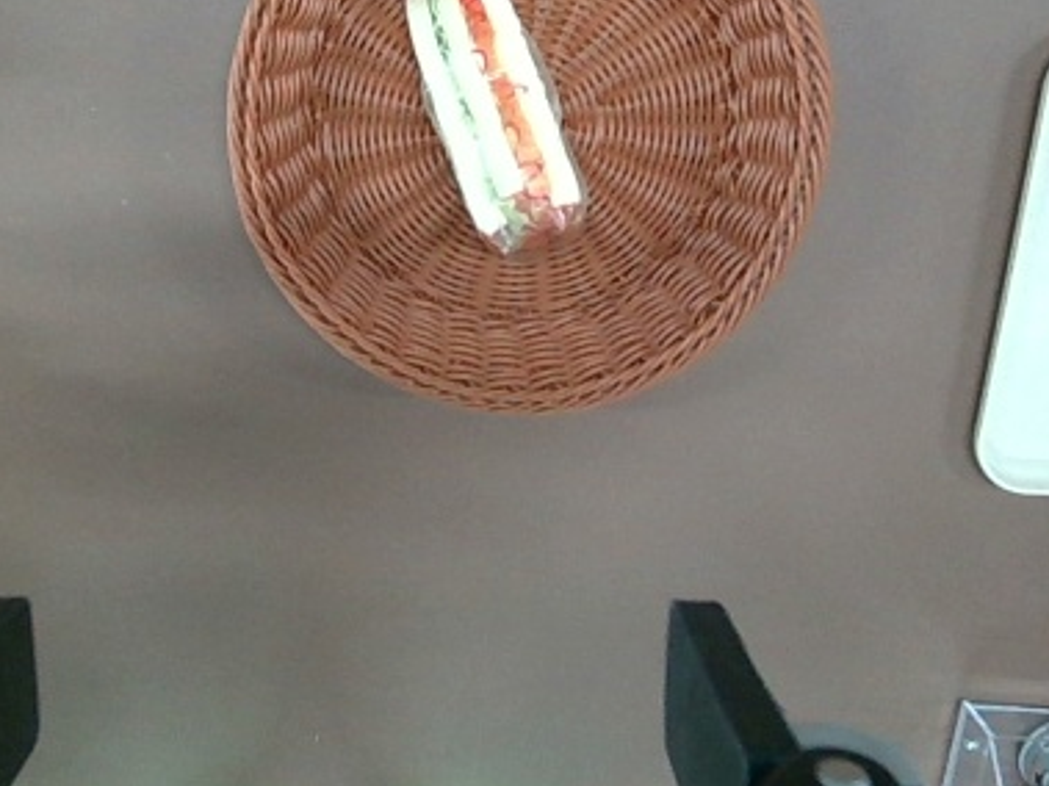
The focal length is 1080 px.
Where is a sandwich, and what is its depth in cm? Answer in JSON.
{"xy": [494, 106], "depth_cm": 47.7}
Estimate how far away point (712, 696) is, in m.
0.121
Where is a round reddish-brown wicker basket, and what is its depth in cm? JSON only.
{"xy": [709, 231], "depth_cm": 56.6}
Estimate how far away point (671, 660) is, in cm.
14.4
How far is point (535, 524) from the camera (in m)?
0.636
